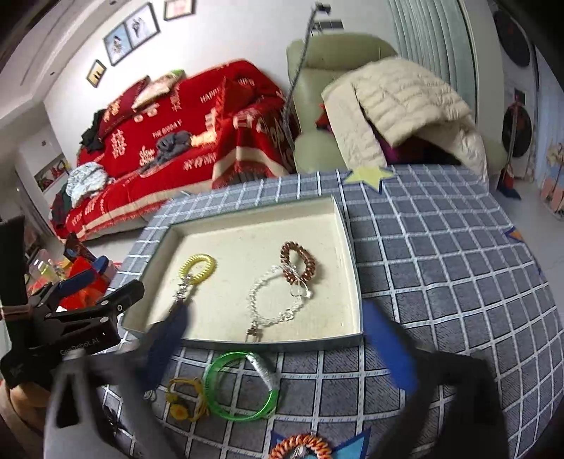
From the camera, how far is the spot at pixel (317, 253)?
0.278 m
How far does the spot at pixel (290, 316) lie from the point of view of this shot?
0.222 m
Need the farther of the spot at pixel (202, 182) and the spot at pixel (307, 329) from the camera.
The spot at pixel (202, 182)
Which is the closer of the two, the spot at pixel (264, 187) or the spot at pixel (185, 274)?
The spot at pixel (185, 274)
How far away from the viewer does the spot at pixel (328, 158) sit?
0.612 m
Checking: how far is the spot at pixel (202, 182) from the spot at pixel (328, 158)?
0.670 m
